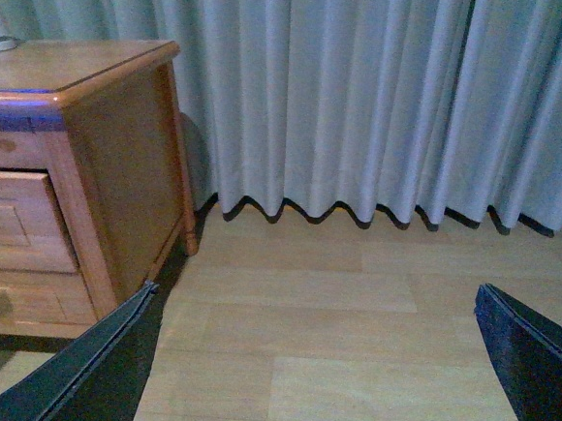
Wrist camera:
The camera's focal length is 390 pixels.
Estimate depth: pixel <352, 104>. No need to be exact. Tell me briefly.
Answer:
Measured from the camera, pixel <352, 104> is 37 in away.
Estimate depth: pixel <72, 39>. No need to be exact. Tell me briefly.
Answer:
Measured from the camera, pixel <72, 39> is 34 in away.
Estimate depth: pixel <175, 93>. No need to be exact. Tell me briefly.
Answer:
Measured from the camera, pixel <175, 93> is 31 in away.
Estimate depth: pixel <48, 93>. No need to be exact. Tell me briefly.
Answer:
Measured from the camera, pixel <48, 93> is 17 in away.
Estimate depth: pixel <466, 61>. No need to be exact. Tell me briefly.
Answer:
Measured from the camera, pixel <466, 61> is 33 in away.
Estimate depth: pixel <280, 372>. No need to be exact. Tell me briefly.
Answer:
Measured from the camera, pixel <280, 372> is 27 in away.
